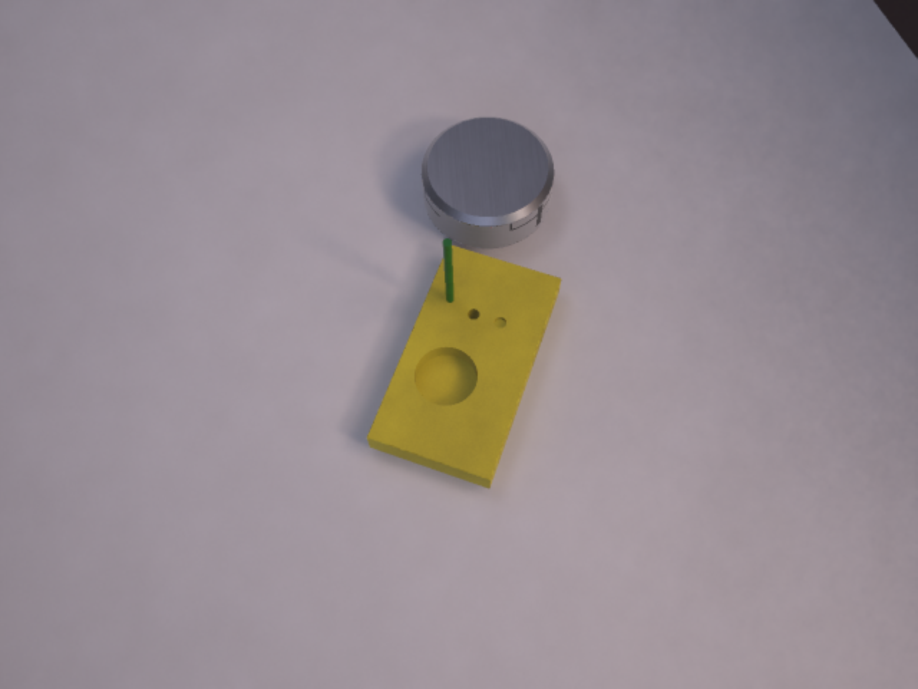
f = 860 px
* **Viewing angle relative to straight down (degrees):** 25
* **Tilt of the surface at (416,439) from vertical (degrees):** 90
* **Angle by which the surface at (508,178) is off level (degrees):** 0
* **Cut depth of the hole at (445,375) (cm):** 1.2
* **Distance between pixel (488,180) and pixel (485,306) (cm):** 8.3
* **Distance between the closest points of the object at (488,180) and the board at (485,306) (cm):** 1.0
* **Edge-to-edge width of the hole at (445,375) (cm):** 3.7
